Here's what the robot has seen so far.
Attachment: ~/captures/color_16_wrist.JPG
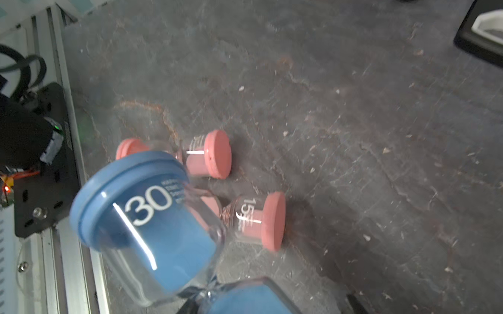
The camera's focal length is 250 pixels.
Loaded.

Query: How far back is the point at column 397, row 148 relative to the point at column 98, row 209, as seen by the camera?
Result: Approx. 0.130 m
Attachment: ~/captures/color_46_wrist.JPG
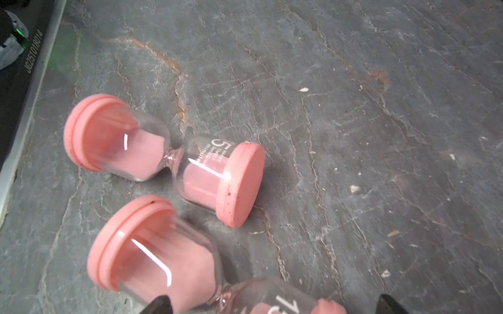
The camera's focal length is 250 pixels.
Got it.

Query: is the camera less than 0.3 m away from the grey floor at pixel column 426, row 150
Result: Yes
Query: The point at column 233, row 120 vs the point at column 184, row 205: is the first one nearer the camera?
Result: No
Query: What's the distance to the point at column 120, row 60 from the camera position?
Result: Approx. 0.223 m
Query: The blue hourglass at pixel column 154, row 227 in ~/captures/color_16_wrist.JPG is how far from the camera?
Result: Approx. 0.086 m
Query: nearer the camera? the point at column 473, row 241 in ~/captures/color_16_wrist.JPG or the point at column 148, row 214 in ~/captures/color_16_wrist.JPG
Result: The point at column 148, row 214 in ~/captures/color_16_wrist.JPG
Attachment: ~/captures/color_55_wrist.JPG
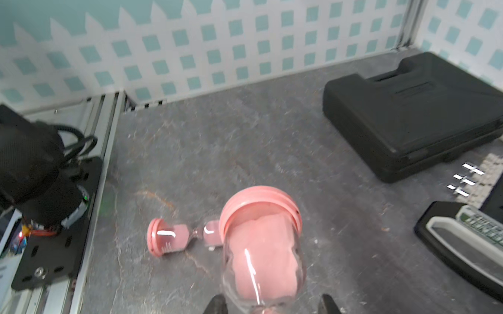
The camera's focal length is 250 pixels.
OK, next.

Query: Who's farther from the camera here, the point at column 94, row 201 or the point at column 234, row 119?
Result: The point at column 234, row 119
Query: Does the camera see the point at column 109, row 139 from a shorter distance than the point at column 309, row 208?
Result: No
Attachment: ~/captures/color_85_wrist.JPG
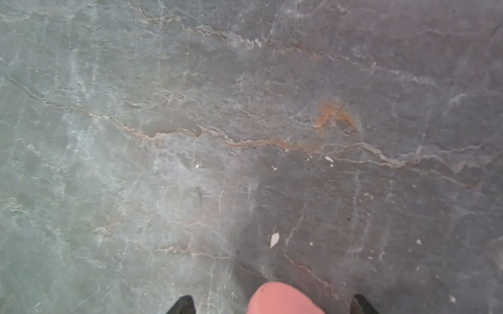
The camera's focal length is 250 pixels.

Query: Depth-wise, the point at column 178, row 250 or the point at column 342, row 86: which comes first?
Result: The point at column 342, row 86
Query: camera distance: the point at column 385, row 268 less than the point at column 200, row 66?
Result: Yes
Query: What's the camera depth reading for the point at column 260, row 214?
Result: Approx. 0.119 m
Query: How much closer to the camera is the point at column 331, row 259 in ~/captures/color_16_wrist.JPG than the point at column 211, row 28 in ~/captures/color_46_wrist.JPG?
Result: 0.042 m
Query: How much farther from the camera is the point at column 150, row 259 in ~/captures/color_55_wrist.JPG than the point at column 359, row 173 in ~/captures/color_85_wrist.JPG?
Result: 0.216 m
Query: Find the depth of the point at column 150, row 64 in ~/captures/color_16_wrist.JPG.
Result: Approx. 0.361 m
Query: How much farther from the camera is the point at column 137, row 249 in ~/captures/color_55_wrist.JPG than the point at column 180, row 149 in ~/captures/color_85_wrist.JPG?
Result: 0.191 m
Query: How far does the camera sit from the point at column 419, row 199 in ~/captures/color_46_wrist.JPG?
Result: Approx. 0.140 m
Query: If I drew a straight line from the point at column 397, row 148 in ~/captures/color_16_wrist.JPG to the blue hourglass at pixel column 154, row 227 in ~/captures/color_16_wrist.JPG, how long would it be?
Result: Approx. 0.210 m
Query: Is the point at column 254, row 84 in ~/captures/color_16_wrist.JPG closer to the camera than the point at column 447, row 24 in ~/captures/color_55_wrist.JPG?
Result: Yes
